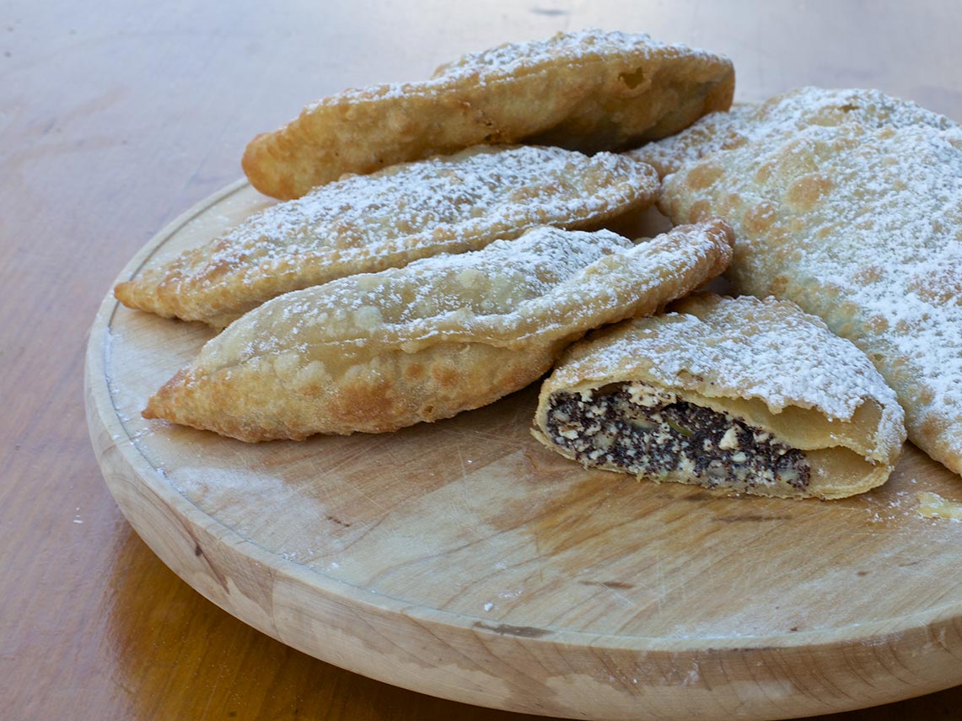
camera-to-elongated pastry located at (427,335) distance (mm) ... 452
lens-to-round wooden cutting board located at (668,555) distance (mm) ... 431
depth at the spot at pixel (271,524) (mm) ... 436
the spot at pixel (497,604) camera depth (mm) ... 413
